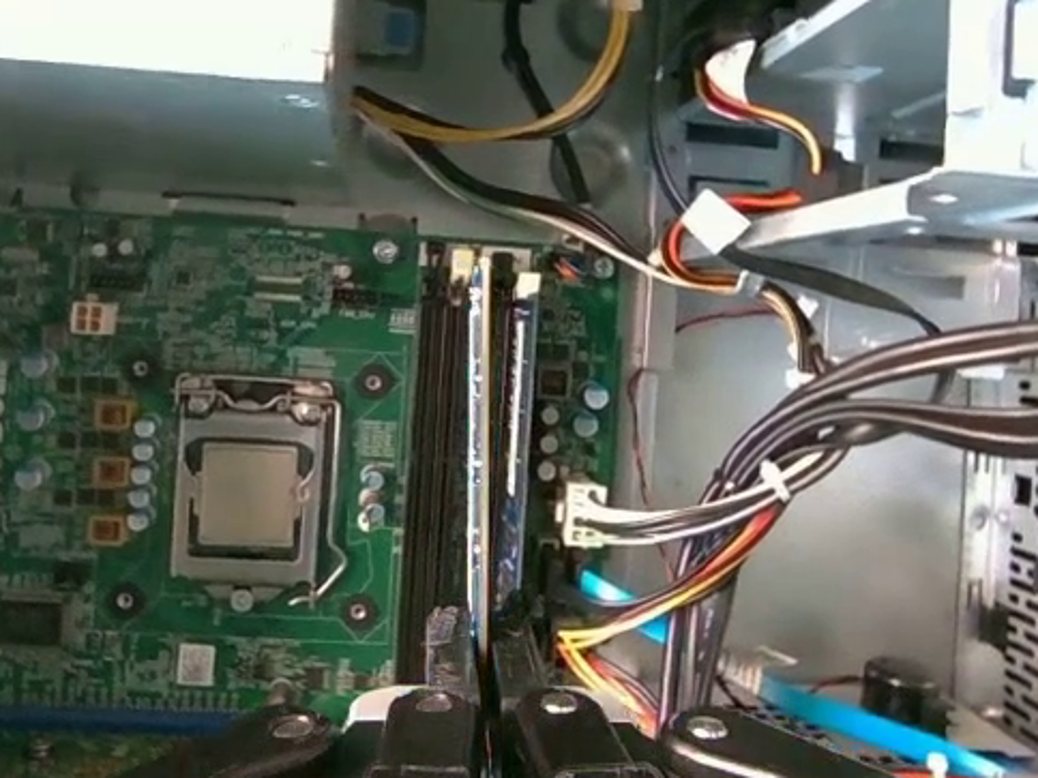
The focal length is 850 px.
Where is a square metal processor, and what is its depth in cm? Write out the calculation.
Location: (247, 483)
Endpoints: (248, 442), (248, 547)
Size in the image = 547 - 442 = 105 px
True size ≈ 3.3 cm
Distance from the camera = focal length × true size / size in the image = 850 × 3.3 / 105 = 26.7 cm
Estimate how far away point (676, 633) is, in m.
0.240
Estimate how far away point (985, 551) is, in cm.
30.6
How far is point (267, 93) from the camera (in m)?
0.148
